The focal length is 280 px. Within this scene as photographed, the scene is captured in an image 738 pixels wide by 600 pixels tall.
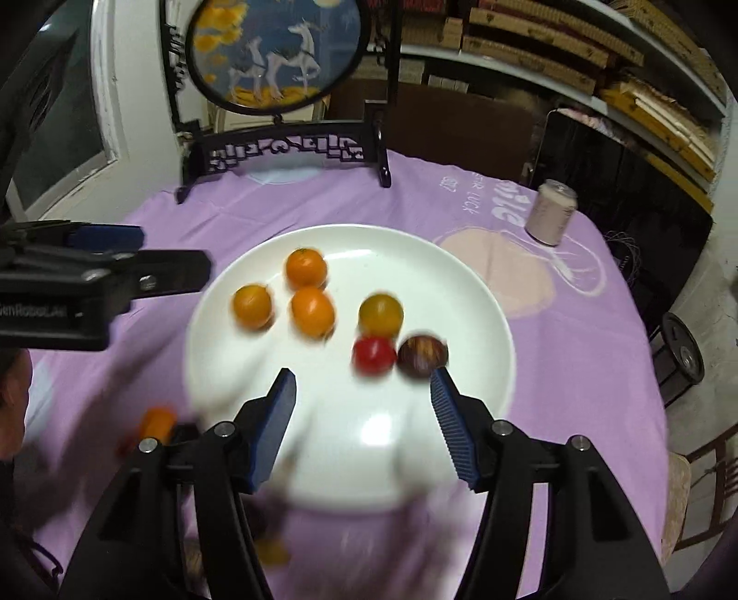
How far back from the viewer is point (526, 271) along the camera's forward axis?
309 mm

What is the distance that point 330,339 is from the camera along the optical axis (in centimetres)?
23.2

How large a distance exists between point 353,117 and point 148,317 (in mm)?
1095

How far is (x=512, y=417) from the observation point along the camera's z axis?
0.190m

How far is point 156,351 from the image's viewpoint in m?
0.211

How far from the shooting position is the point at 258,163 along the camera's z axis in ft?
1.527

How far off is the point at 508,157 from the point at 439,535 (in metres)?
1.142

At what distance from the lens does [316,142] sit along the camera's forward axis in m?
0.449

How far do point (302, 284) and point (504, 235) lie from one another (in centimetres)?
29.5

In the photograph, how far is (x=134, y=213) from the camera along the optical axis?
38.7 cm

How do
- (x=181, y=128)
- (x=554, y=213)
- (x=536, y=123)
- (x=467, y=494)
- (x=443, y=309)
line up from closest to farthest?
(x=467, y=494) → (x=443, y=309) → (x=554, y=213) → (x=181, y=128) → (x=536, y=123)

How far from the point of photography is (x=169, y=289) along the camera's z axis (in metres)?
0.093

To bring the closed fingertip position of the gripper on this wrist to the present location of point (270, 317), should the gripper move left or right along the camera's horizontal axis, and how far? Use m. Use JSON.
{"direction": "left", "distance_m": 0.078}

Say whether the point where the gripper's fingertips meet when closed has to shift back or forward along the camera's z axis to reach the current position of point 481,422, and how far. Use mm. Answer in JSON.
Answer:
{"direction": "back", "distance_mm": 48}

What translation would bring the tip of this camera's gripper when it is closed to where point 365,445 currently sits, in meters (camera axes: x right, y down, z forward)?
(-0.001, 0.060, 0.044)

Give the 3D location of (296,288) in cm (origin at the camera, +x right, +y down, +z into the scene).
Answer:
(-6.2, -1.1, 25.0)

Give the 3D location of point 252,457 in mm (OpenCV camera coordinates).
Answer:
(-32, 44, 66)

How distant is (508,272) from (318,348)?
0.234 metres

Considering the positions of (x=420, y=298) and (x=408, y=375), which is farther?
(x=420, y=298)

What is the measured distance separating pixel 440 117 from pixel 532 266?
87.2cm

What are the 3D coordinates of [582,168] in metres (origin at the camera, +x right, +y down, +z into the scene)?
(0.779, -0.476, 0.713)

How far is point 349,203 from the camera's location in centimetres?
39.9

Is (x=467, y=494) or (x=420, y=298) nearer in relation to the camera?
(x=467, y=494)

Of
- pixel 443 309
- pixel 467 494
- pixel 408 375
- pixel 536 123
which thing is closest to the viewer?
pixel 467 494

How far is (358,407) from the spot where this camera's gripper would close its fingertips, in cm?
7.6

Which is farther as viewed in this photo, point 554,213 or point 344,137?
point 344,137
